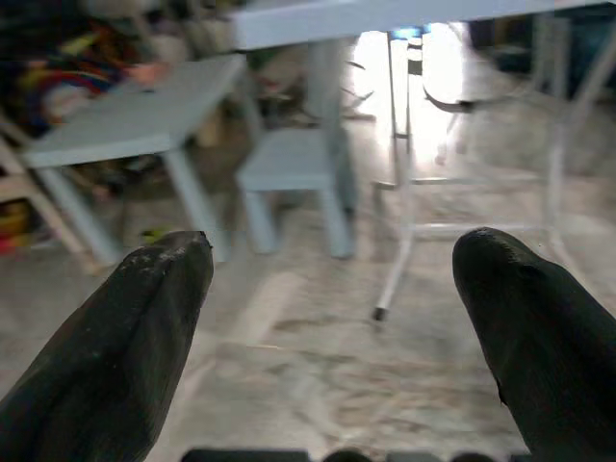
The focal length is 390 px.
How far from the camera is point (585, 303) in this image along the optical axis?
66 millimetres

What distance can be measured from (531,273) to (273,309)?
1.025 m

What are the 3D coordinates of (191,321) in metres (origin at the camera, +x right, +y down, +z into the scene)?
(-0.026, 0.020, 0.088)

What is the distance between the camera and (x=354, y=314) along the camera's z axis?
39.65 inches

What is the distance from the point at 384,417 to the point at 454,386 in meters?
0.169

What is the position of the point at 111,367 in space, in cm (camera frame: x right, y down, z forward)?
(-2.9, 2.0, 5.7)

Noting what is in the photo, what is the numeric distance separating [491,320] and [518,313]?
0.036 ft

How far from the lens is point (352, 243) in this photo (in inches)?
47.99

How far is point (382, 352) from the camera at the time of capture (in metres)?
0.913

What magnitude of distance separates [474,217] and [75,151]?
1176 millimetres

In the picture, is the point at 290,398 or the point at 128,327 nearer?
the point at 128,327

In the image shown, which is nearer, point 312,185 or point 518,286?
point 518,286

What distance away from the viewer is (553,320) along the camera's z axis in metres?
0.066

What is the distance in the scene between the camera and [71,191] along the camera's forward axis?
1197 millimetres

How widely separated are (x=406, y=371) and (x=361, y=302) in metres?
0.216

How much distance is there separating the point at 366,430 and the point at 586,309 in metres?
0.846

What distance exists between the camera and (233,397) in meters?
0.889

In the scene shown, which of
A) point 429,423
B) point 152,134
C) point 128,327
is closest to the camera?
point 128,327

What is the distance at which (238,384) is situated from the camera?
91.0cm

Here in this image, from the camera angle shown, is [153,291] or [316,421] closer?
[153,291]

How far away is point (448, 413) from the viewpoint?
81.0cm

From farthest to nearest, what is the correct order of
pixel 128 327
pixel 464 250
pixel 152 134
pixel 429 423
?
pixel 152 134
pixel 429 423
pixel 464 250
pixel 128 327

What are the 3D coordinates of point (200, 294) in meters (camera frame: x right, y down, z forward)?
(-0.026, 0.015, 0.094)
